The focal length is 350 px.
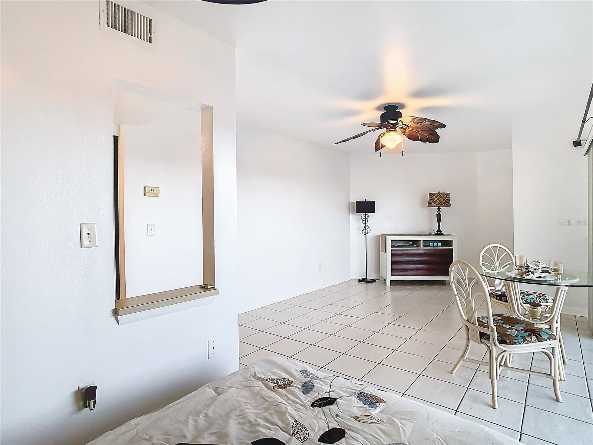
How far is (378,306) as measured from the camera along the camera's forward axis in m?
4.77

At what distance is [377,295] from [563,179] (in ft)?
9.28

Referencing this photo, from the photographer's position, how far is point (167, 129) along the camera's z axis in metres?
3.49

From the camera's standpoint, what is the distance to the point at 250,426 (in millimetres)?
1205

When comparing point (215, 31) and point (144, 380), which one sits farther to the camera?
point (215, 31)

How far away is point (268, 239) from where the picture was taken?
4.90 metres

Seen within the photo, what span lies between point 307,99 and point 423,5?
1688mm

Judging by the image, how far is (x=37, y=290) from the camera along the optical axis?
1.49 meters

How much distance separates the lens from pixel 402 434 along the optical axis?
3.79 ft

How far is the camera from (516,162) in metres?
4.33

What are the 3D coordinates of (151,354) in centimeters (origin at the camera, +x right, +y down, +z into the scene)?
(-79, 72, 190)

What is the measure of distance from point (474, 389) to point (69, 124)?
116 inches

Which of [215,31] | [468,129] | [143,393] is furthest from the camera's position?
[468,129]

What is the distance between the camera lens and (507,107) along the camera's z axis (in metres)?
3.80

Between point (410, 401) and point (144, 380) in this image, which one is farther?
point (144, 380)

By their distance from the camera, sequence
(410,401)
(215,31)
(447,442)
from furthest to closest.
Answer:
(215,31)
(410,401)
(447,442)

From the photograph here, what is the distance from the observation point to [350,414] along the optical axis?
50.0 inches

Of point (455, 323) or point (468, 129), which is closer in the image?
point (455, 323)

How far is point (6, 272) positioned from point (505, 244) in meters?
6.87

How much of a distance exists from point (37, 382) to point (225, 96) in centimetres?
185

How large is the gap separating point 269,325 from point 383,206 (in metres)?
3.70

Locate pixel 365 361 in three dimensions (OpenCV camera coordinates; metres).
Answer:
(0.59, 1.17, 2.95)

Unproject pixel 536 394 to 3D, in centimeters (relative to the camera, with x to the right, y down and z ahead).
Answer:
(164, 117, 237)
